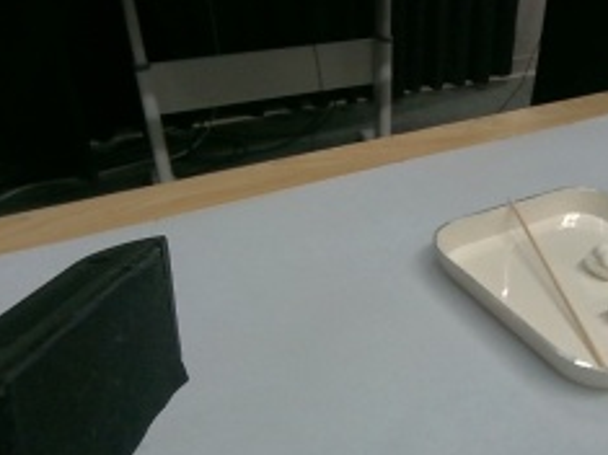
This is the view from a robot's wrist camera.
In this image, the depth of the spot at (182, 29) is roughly 1792 mm.
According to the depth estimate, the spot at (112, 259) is 83 mm from the camera.
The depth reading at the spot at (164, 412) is 263 mm.
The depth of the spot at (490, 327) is 291 mm.
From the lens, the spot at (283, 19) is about 1852 mm away.
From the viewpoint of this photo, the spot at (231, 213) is 419 mm away.
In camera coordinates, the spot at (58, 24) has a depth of 1474 mm.
